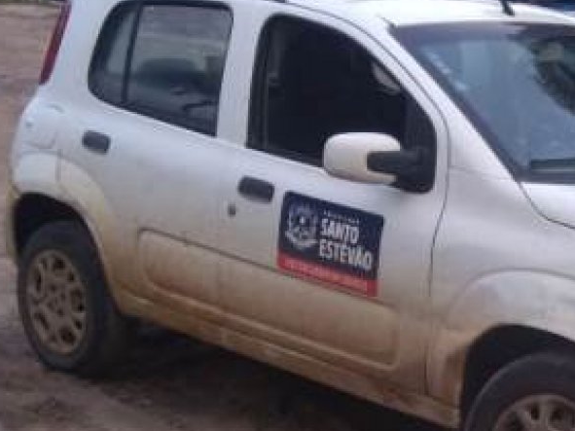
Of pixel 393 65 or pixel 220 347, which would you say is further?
pixel 220 347

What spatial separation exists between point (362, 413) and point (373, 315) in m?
1.15

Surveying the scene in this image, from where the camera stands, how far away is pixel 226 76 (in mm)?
5559

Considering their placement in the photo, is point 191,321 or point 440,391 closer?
point 440,391

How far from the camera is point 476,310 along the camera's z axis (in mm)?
4566

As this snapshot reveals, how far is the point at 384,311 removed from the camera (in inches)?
191

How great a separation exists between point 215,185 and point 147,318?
2.51 feet

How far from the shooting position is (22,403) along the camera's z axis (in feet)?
19.8

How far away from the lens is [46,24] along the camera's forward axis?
22.6m

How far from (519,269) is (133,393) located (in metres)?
2.29

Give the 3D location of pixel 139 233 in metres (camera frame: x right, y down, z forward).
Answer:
(-0.57, 0.07, 5.79)

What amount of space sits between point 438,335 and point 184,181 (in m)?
1.32

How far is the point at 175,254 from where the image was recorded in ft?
18.5

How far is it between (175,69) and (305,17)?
721 millimetres

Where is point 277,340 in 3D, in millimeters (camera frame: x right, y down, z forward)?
(-35, 446, 5300)

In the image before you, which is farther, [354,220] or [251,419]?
[251,419]

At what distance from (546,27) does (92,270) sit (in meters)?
2.08

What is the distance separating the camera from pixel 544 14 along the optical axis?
5.72 m

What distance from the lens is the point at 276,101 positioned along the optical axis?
543 cm

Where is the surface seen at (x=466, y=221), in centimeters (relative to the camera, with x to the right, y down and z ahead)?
(57, 2, 465)

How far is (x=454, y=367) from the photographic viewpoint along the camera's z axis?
4.69 m
